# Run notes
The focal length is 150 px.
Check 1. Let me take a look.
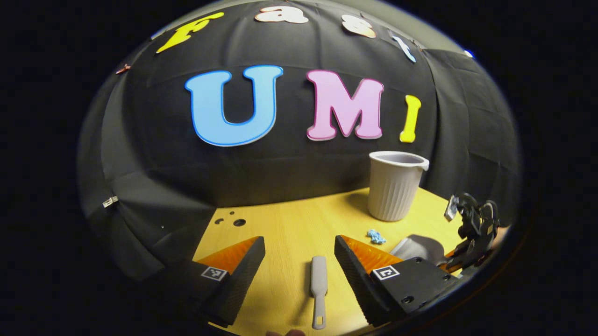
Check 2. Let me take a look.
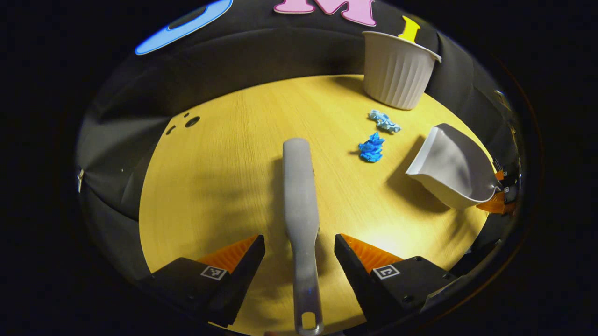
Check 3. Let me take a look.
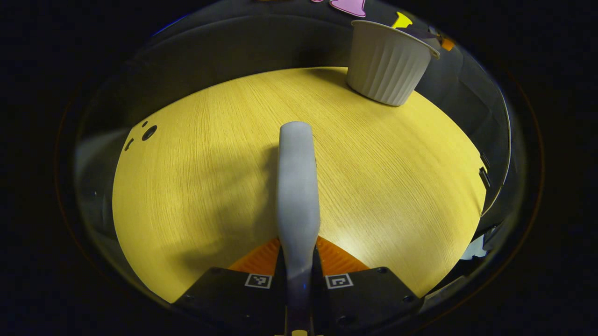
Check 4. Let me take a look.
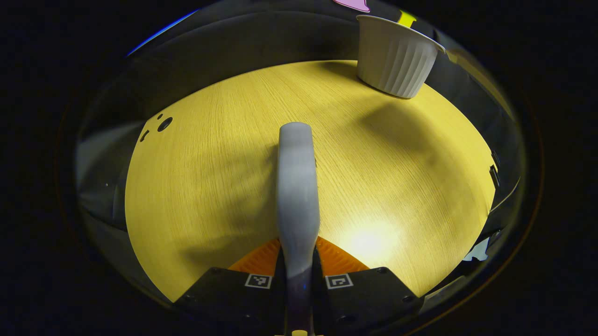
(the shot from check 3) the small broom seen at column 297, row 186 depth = 11.6 centimeters
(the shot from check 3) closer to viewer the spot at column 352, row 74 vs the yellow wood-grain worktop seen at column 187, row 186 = the yellow wood-grain worktop seen at column 187, row 186
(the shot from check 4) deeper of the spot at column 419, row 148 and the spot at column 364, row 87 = the spot at column 364, row 87
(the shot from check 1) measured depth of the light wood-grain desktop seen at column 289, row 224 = 50.9 centimeters
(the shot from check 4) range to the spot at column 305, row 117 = 21.5 centimeters
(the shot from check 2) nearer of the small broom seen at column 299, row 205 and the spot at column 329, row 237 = the small broom seen at column 299, row 205
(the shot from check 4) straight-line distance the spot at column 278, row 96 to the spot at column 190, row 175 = 21.5 centimeters
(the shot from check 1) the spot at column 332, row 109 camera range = 49.6 centimeters
